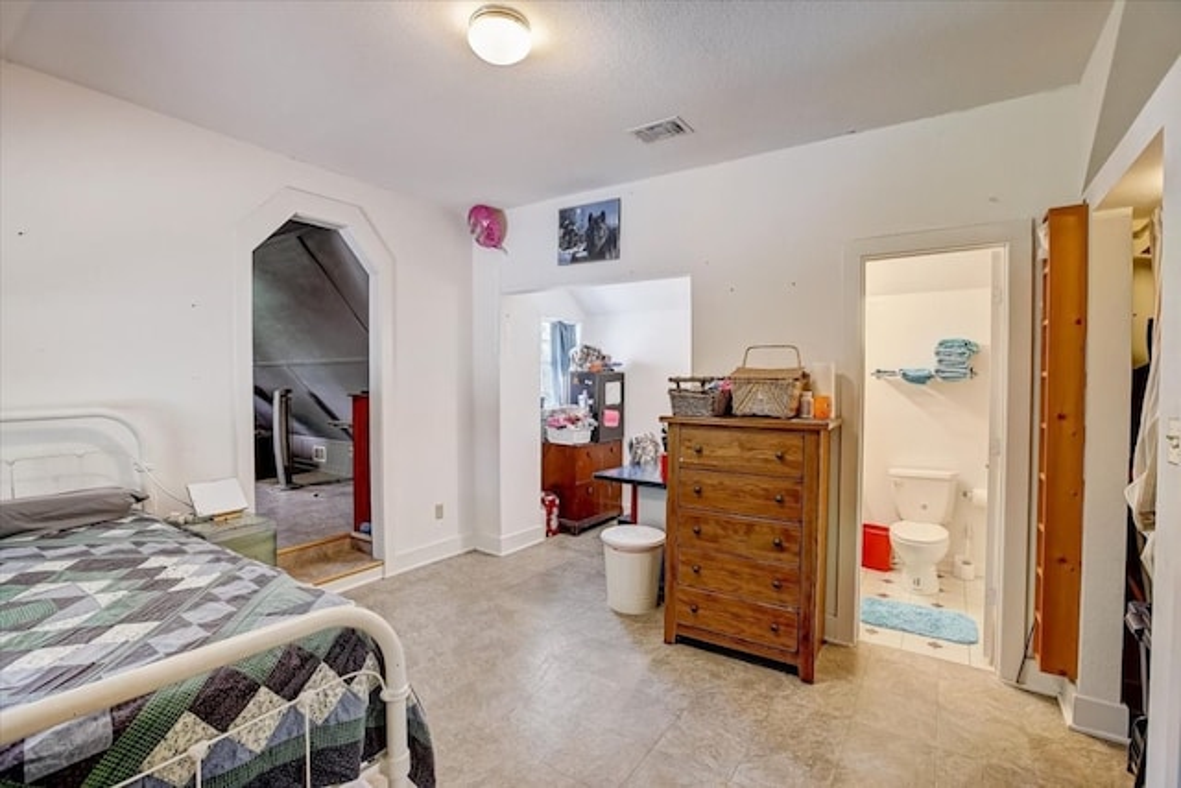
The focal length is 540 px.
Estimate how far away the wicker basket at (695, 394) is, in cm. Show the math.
Edge pixels: (668, 396), (731, 396)
Physical span ≈ 31.7 cm
Apparent span = 731 - 668 = 63 px
Distance = focal length * physical span / apparent span = 540 * 31.7 / 63 = 271.7 cm
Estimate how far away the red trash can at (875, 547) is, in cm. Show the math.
Edge pixels: (877, 524), (876, 571)
Physical span ≈ 33.0 cm
Apparent span = sqrt((877 - 876)^2 + (571 - 524)^2) = 47 px
Distance = focal length * physical span / apparent span = 540 * 33.0 / 47 = 379.1 cm
